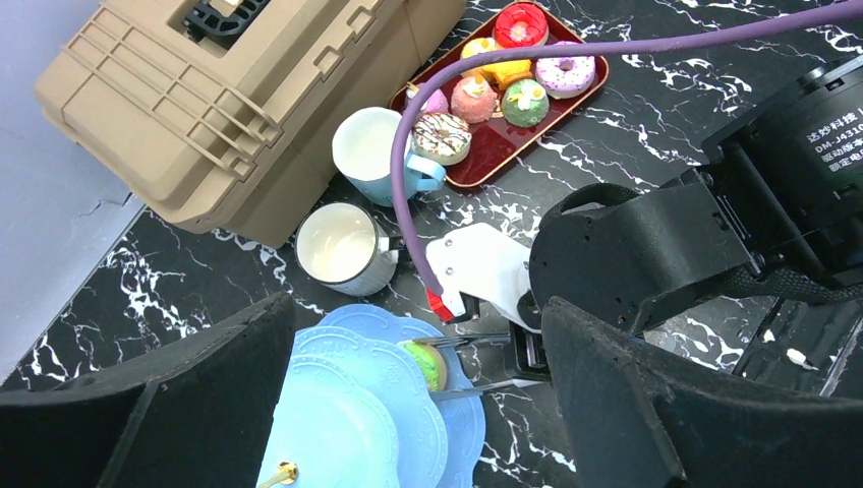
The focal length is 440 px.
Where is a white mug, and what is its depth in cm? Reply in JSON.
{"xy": [341, 244], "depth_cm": 44.6}
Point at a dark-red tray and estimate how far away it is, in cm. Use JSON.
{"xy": [500, 154], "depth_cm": 53.1}
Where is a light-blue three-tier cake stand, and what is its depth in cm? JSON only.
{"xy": [336, 406], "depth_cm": 29.1}
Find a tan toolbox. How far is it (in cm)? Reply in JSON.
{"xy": [224, 103], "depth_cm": 36.0}
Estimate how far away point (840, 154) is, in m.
0.155
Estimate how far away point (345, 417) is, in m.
0.289
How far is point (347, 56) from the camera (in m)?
0.412
